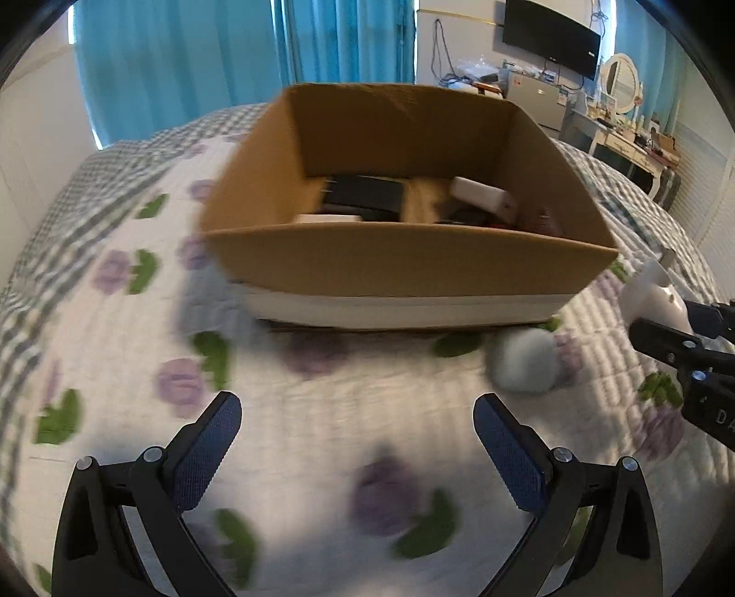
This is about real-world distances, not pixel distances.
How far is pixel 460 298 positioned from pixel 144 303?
0.214 metres

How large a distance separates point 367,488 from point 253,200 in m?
0.182

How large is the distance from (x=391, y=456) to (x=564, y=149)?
0.535 m

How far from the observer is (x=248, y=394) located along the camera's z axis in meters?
0.170

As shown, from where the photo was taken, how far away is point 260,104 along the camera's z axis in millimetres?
416

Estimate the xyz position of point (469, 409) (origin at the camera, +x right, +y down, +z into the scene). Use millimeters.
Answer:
(73, 62, 166)

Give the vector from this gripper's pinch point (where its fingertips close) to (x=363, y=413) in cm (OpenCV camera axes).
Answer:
(0.4, 2.6, 3.7)

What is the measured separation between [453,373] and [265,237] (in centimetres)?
14.6

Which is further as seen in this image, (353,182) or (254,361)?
(353,182)

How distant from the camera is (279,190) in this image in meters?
0.200

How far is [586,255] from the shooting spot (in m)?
0.102

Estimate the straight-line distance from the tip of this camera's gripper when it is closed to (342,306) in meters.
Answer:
0.042

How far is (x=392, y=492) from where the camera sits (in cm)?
13.6

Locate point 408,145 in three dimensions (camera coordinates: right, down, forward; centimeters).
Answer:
(5.1, -16.4, 23.6)

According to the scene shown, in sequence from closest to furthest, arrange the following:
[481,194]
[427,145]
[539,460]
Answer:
1. [539,460]
2. [481,194]
3. [427,145]

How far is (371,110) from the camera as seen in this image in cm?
20.3

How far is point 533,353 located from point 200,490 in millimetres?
201

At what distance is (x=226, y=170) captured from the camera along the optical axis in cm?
12.0

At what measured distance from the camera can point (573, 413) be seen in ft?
0.486

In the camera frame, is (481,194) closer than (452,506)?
No

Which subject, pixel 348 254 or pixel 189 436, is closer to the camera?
pixel 189 436

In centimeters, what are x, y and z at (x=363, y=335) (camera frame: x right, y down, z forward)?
(0.5, 1.4, 19.6)

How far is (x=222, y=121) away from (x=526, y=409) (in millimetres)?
580

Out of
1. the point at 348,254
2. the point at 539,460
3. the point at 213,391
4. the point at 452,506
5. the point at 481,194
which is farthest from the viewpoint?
the point at 481,194

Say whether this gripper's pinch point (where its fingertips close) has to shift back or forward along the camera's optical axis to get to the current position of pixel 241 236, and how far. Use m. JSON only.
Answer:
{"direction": "back", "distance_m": 0.030}

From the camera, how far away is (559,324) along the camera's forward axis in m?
0.183

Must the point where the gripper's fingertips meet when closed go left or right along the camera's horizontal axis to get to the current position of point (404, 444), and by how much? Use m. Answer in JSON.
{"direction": "right", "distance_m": 0.029}
